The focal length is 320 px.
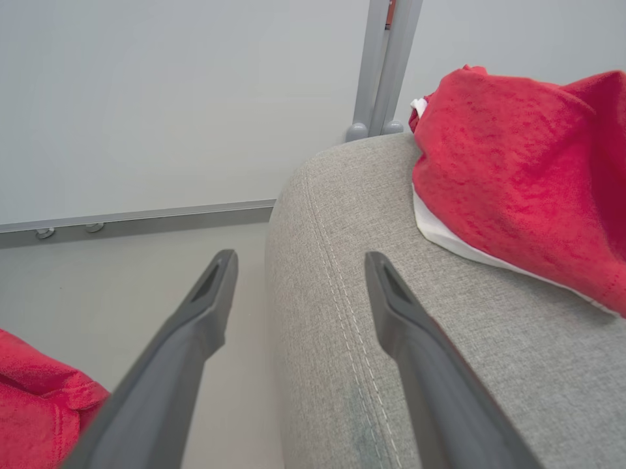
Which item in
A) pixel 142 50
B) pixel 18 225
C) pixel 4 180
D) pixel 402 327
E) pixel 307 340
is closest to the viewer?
pixel 402 327

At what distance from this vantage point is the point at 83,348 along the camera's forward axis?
0.485 metres

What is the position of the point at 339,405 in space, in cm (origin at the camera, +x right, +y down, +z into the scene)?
(1.4, 9.2, 17.2)

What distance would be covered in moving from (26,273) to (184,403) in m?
0.747

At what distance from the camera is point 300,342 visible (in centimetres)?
21.7

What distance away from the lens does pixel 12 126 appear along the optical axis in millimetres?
456

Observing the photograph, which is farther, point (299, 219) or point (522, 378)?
point (299, 219)

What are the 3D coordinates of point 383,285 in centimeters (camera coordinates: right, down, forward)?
(2.0, 1.5, 9.2)

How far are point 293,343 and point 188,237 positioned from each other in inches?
20.61

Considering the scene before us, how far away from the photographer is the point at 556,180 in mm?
167

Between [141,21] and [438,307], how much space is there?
50.9 centimetres

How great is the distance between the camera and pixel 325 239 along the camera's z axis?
0.797ft

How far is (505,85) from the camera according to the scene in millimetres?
169

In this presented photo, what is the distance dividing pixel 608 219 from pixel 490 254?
53 mm

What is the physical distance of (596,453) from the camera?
0.125 m

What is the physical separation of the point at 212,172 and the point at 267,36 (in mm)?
253

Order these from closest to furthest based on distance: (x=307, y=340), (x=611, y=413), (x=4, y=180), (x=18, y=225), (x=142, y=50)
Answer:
(x=611, y=413)
(x=307, y=340)
(x=142, y=50)
(x=4, y=180)
(x=18, y=225)

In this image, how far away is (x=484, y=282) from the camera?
186mm

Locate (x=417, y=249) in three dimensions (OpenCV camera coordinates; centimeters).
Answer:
(6.7, 1.0, 20.9)

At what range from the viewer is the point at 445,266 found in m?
0.196

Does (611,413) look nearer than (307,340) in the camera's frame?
Yes

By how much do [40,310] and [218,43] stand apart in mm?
550

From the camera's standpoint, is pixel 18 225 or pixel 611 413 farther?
pixel 18 225
